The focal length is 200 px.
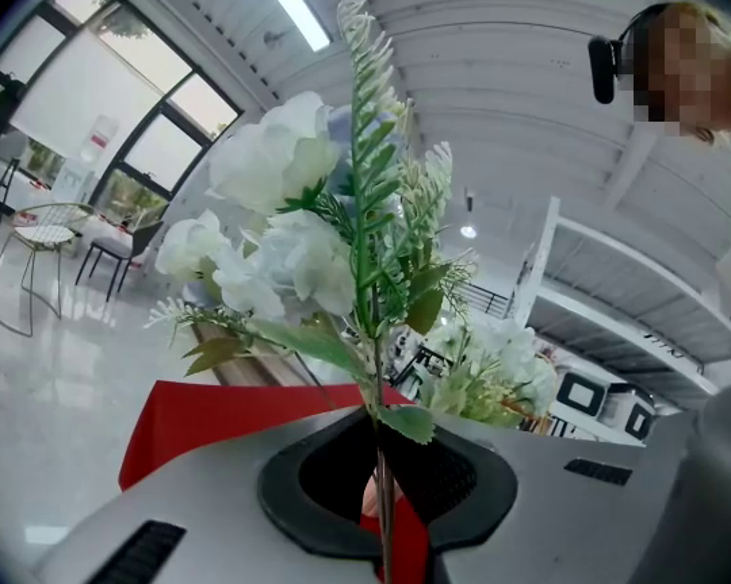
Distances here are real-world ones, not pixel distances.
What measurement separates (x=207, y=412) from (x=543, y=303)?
116.3cm

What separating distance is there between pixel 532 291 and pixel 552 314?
23.9 cm

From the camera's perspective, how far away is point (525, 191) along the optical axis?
169.7 centimetres

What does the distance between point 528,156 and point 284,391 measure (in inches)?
94.17

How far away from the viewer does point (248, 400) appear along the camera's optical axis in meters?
0.30

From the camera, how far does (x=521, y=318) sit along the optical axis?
0.70 meters

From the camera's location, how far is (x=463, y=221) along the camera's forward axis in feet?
17.83

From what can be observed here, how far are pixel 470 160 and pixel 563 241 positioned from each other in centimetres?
146.8

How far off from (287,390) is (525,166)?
2440 millimetres

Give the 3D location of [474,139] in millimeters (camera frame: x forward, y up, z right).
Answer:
(1569, 1477, 1010)

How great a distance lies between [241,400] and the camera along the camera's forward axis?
0.29 meters

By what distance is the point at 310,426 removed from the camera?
7.8 centimetres

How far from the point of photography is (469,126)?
4.836 ft

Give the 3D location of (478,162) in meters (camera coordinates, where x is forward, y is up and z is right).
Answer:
(1.777, 1.369, 1.149)

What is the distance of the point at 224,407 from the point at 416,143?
254.7 cm

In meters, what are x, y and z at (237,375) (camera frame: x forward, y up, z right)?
(1.357, -0.621, -0.986)

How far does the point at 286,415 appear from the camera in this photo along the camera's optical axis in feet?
1.03

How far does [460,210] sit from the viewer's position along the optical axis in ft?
16.78
